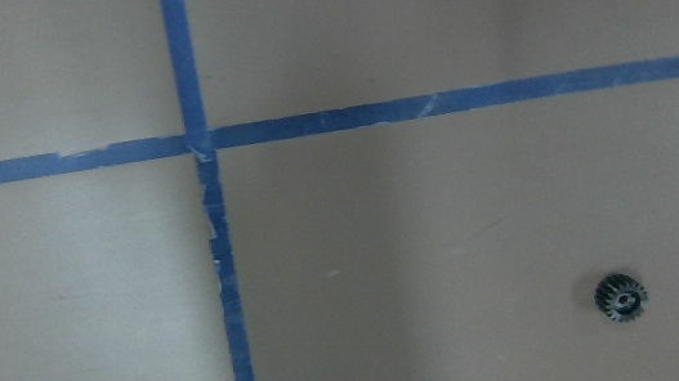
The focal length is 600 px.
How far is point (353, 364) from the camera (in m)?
0.31
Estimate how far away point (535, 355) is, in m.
0.31
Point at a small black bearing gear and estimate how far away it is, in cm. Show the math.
Location: (621, 296)
Edge pixels: (602, 279), (638, 314)
Size in the image = sqrt((638 - 602)^2 + (314 - 279)^2) = 50 px
Real size ≈ 2.6 cm
Depth = focal length * real size / size in the image = 600 * 2.6 / 50 = 31.2 cm
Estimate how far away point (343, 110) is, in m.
0.27
